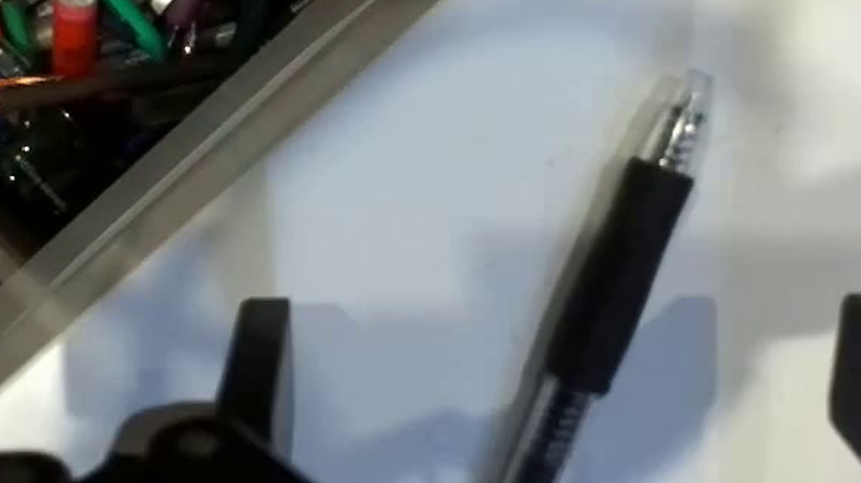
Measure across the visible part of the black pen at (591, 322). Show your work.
Physical size: about 1.2 cm
Edge pixels: (563, 309), (631, 340)
Apparent size = sqrt((631 - 563)^2 + (340 - 309)^2) = 75 px
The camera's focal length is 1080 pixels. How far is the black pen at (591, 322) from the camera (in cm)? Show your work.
Distance = focal length * physical size / apparent size = 1080 * 1.2 / 75 = 17.3 cm
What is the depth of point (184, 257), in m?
0.167
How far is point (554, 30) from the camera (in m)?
0.171
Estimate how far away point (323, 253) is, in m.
0.171
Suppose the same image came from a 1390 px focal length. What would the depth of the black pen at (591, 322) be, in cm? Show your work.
Distance = focal length * physical size / apparent size = 1390 * 1.2 / 75 = 22.2 cm
